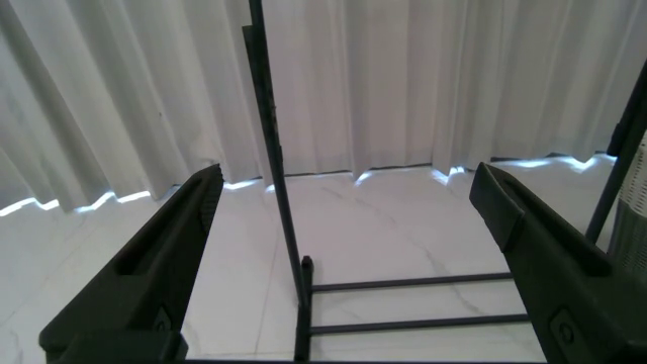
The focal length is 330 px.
- What is the distance between the camera and pixel 26,273 in centimetres? Write numbers in words.
- one hundred sixteen centimetres
- the camera and pixel 247,169 more than 400 centimetres apart? Write 1 for yes and 0 for no.
- 0
- Is pixel 59,332 or pixel 186,103 the nearer one?
- pixel 59,332
- Determine whether pixel 560,30 is located at a distance greater than 67 centimetres from the camera. Write 1 for yes and 0 for no.
- 1
- the depth at pixel 348,35 in centimetres? Write numbers in words.
- one hundred twenty-seven centimetres
